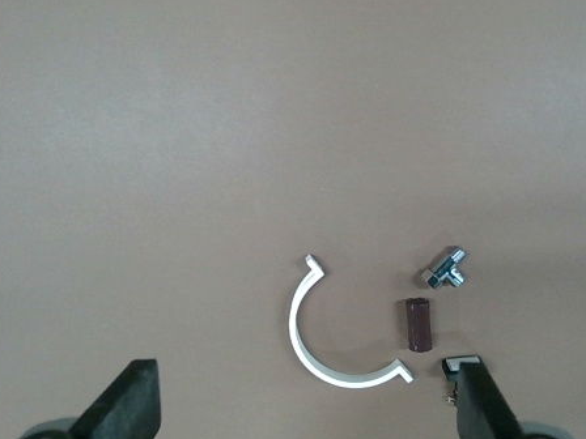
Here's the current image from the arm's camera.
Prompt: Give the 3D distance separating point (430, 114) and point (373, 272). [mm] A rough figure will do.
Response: About 208 millimetres, straight-line.

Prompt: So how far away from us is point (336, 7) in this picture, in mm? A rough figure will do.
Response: Close to 596 millimetres.

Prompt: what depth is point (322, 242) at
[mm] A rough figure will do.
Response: Close to 630 millimetres.

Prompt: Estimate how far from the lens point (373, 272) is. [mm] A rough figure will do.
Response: It's 631 millimetres away.

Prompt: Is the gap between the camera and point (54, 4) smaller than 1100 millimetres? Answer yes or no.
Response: Yes

